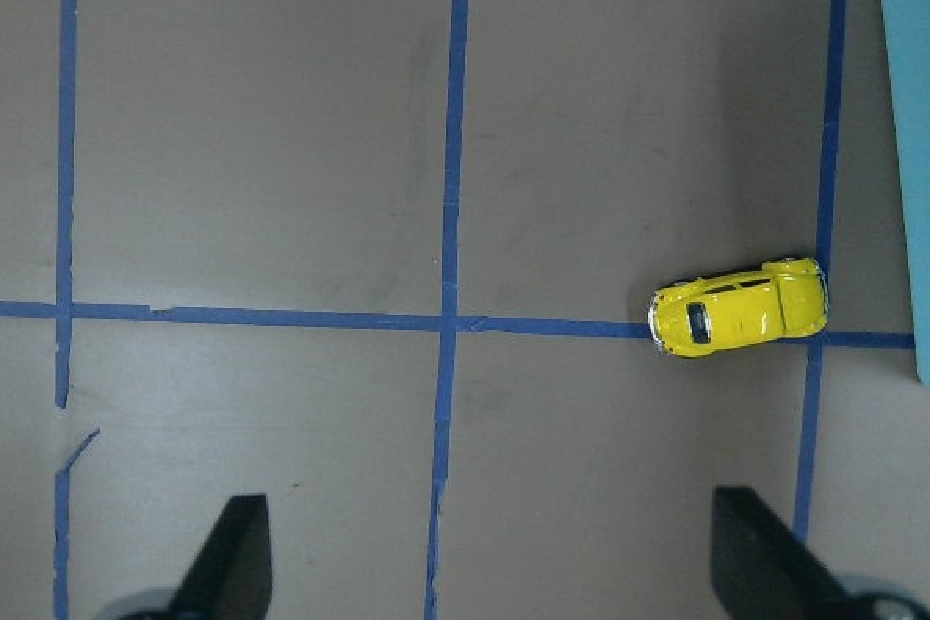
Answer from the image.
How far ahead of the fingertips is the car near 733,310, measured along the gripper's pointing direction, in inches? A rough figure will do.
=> 11
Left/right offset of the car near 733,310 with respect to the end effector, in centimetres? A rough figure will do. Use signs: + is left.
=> -17
